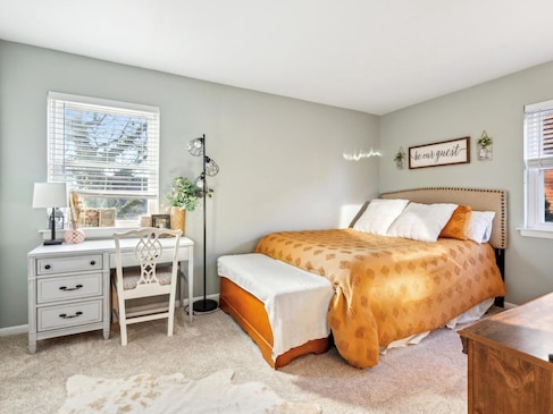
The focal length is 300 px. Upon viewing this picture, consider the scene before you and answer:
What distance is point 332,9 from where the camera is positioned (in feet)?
6.77

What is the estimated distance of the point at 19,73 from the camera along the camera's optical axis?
8.17ft

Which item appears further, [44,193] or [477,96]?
[477,96]

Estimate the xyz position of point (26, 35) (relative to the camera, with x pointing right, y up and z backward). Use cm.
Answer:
(-199, 136, -237)

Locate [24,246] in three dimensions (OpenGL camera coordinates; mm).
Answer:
(-2106, -331, -2524)

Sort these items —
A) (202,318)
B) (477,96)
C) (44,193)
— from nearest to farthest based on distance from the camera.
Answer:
(44,193), (202,318), (477,96)

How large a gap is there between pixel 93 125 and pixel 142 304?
1.78 m

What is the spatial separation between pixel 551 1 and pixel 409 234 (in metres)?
2.14

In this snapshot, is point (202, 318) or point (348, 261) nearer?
point (348, 261)

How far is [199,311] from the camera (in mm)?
2990

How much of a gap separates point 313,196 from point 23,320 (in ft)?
10.5

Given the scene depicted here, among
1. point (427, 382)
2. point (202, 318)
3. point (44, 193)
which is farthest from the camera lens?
point (202, 318)

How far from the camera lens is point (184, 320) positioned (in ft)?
9.28

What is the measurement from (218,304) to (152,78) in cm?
242

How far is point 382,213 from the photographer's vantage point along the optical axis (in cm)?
388

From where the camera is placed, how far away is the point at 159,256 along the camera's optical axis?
247 centimetres

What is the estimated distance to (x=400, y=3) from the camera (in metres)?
2.00

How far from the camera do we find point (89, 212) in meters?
2.78

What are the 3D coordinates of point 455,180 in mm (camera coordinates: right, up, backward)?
(2140, 314, -3664)

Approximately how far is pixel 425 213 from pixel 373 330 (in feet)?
5.99

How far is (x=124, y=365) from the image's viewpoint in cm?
208

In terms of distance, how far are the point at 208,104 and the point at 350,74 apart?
154 cm

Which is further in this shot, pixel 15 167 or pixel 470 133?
pixel 470 133
